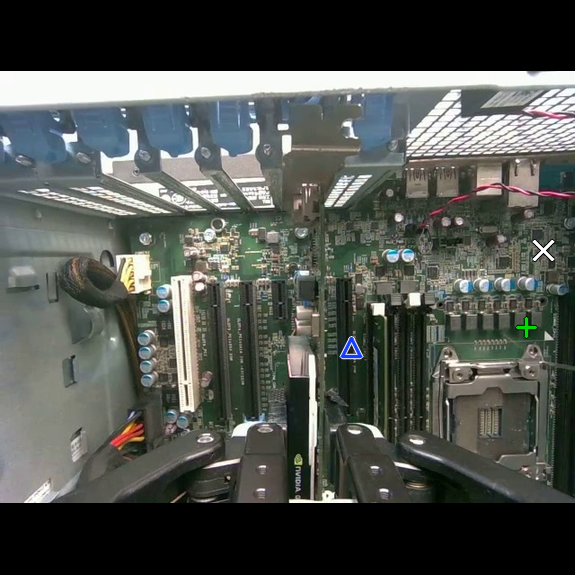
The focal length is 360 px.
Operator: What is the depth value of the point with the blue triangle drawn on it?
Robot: 22.9 centimetres
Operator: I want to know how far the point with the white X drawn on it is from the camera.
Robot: 22.4 centimetres
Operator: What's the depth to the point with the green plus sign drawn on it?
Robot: 22.5 centimetres
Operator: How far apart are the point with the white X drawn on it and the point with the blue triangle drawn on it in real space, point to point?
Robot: 13.7 centimetres
